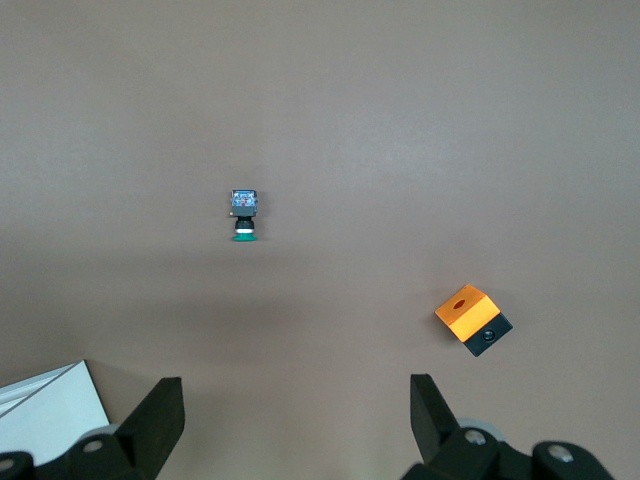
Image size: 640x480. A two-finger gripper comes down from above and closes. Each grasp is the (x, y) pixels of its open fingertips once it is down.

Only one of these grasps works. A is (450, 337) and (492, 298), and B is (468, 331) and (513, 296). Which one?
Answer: A

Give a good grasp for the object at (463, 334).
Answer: [[450, 339], [496, 301]]

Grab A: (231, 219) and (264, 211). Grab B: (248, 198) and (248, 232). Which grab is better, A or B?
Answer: A

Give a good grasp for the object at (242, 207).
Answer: [[228, 215], [264, 214]]

